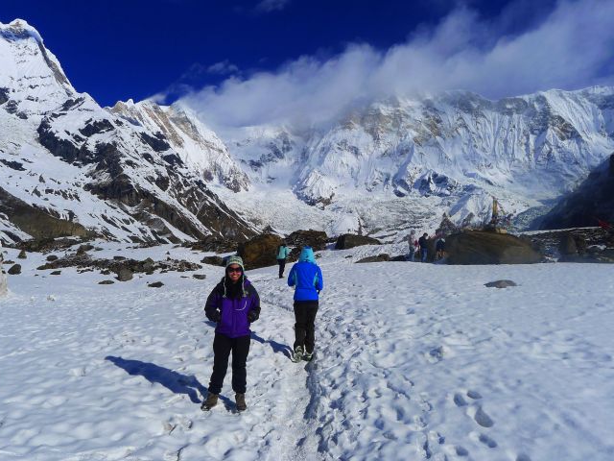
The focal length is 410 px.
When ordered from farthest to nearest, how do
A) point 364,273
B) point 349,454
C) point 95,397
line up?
point 364,273, point 95,397, point 349,454

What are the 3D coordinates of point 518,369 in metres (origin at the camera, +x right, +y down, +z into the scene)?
(4.40, 2.89, 8.58)

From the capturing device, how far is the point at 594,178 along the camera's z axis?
75.3 meters

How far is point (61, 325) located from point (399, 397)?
529 inches

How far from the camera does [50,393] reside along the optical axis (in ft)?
27.1

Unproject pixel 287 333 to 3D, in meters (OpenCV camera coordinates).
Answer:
(-0.68, 3.53, 13.92)

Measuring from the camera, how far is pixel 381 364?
10074 millimetres

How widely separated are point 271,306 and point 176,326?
513 cm

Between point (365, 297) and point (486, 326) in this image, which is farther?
point (365, 297)

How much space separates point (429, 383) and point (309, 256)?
4757 mm

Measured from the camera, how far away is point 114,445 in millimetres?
6556

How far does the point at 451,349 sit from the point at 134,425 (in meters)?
7.35

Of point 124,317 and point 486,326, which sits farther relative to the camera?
point 124,317

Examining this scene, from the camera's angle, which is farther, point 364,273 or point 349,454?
point 364,273

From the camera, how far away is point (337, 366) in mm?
10546

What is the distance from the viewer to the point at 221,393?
30.4 feet

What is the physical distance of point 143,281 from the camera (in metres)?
34.6

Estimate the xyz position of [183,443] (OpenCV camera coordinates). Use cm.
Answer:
(-214, 369, 704)

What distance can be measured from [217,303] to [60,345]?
23.1ft

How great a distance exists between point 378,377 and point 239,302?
146 inches

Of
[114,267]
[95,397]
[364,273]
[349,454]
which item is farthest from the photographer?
[114,267]

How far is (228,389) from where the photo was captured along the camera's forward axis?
31.0ft

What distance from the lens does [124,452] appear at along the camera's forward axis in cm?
641
